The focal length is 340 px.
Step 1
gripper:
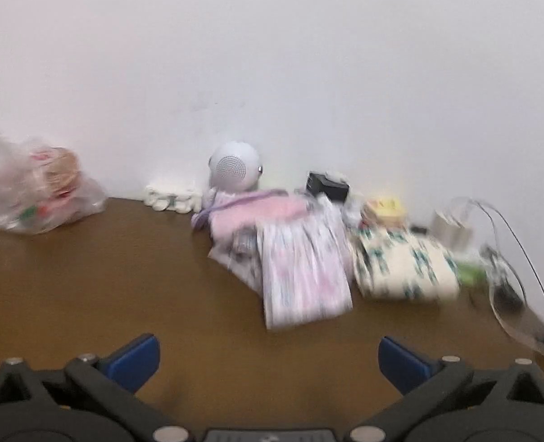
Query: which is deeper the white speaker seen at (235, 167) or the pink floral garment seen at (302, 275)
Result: white speaker
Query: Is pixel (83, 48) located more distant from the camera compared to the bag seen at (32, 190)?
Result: yes
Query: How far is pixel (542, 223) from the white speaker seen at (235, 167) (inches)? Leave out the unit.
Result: 28.8
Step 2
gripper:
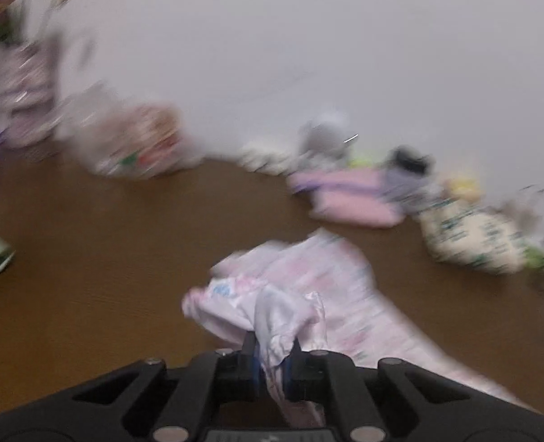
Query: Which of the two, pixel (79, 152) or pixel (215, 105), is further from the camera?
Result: pixel (215, 105)
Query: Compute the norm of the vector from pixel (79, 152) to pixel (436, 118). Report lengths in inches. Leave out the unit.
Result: 24.9
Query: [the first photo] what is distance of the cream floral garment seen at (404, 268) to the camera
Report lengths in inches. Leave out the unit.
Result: 14.9
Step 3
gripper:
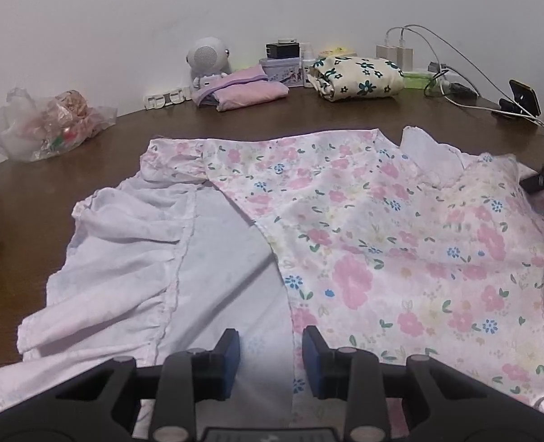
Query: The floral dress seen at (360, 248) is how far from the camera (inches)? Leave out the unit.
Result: 7.7
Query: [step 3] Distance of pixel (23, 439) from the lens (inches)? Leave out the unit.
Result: 1.7
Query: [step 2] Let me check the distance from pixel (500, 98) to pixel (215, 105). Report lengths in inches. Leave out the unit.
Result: 21.5
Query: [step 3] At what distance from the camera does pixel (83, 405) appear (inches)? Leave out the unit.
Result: 2.3
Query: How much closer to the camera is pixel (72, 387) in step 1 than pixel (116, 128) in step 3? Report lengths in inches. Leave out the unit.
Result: 19.4
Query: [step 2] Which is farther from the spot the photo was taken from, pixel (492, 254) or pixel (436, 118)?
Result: pixel (436, 118)
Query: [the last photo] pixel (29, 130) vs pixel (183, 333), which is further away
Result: pixel (29, 130)
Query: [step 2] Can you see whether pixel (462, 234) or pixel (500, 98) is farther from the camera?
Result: pixel (500, 98)
